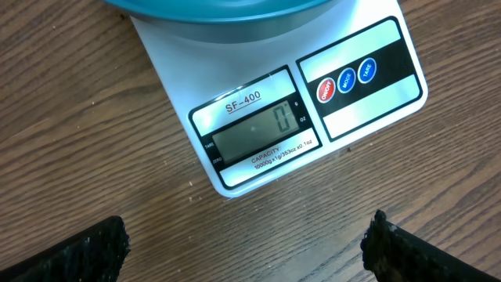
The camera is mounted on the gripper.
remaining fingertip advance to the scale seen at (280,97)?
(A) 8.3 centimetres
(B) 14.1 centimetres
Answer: A
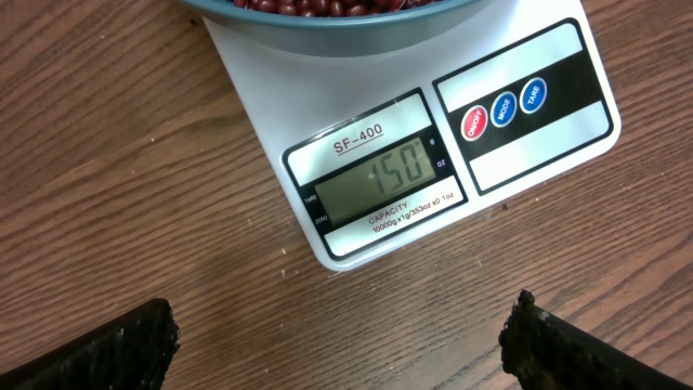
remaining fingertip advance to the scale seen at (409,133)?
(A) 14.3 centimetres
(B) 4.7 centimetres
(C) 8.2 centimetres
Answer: C
